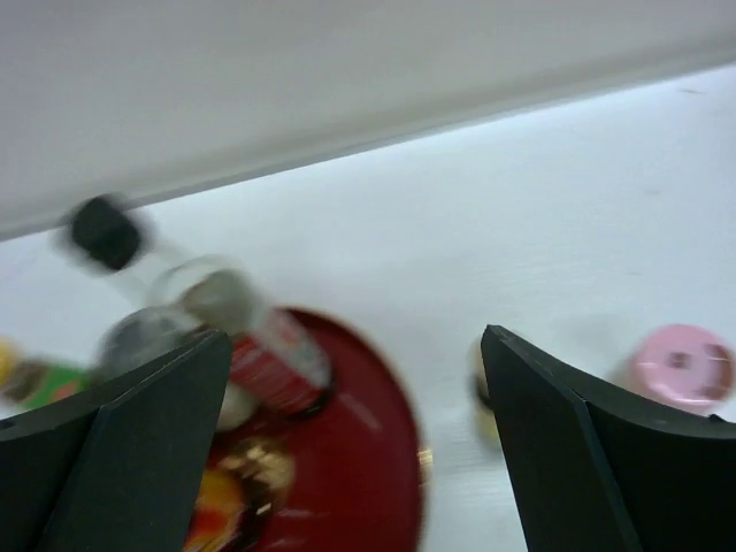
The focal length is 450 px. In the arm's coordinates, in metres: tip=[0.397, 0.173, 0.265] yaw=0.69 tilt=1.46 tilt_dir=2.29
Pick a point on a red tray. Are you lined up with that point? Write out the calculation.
Red tray: pixel (357, 499)
Where the gripper would land if lowered straight down: (452, 471)
Offset right in the picture ≈ -0.074 m
Offset up in the picture ≈ -0.017 m
Picture right, in the arm's axes = (cos(yaw), sin(yaw)) = (cos(0.69), sin(0.69)) = (0.771, 0.637)
Picture up, in the arm's axes = (-sin(yaw), cos(yaw)) = (-0.637, 0.771)
Move = offset right × picture right + offset up × picture up = -0.074 × (0.771, 0.637) + (-0.017) × (-0.637, 0.771) = (-0.046, -0.060) m
Target = tip + move = (0.397, 0.173) + (-0.046, -0.060) = (0.351, 0.113) m
Distance to move = √((-0.046)² + (-0.060)²) = 0.076 m
Lined up (within 0.02 m)? 0.076 ≥ 0.02, so no
